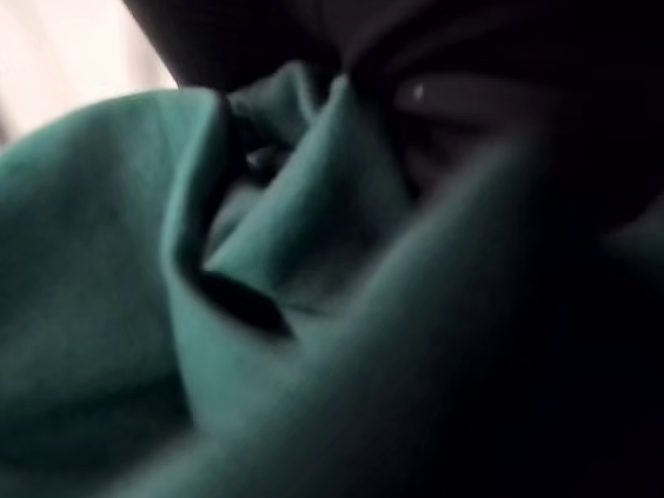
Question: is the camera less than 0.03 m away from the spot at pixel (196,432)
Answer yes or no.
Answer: No.

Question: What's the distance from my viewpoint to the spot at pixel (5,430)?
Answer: About 0.069 m.

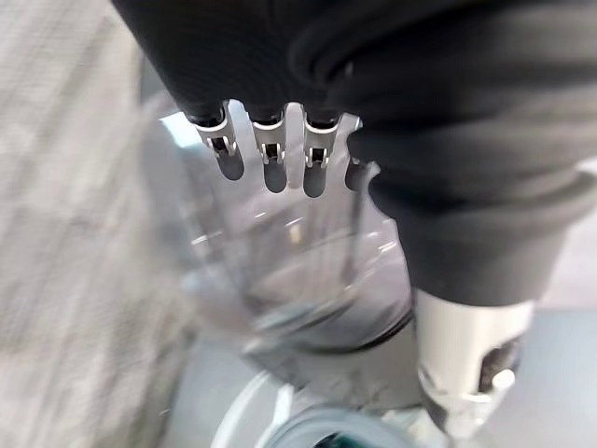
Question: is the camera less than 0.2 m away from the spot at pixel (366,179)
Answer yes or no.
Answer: Yes.

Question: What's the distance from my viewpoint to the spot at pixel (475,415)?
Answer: About 0.082 m.

